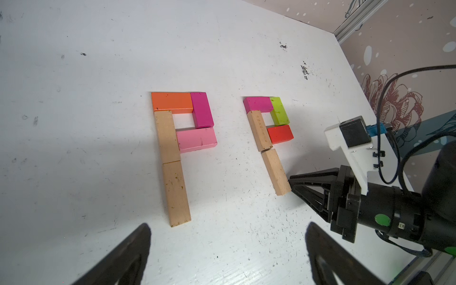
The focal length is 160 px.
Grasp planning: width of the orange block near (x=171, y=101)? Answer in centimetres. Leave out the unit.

3.2

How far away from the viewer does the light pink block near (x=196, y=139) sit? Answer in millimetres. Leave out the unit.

245

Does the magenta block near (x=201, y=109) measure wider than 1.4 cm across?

yes

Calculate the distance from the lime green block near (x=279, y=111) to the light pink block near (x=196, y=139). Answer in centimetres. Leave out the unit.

19.2

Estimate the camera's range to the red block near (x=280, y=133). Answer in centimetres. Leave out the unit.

32.1

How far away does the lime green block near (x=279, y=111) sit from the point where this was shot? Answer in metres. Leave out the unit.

0.341

